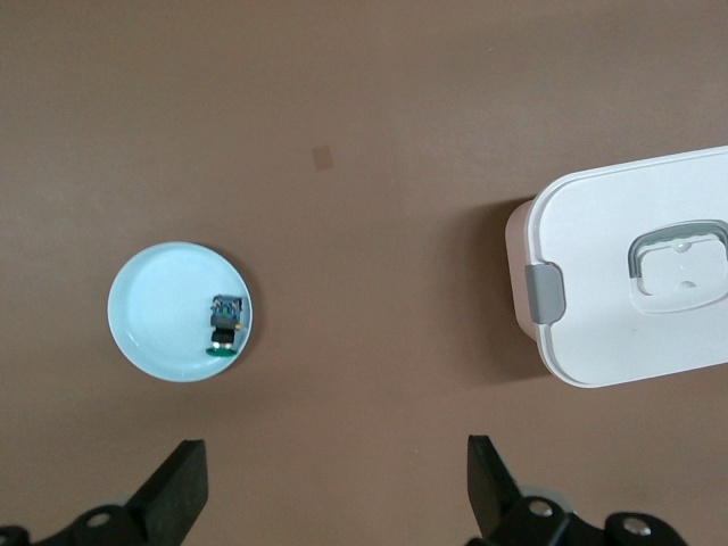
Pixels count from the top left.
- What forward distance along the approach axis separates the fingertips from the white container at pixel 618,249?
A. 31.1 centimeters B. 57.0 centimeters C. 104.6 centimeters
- A
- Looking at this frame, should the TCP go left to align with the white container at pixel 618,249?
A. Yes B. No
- B
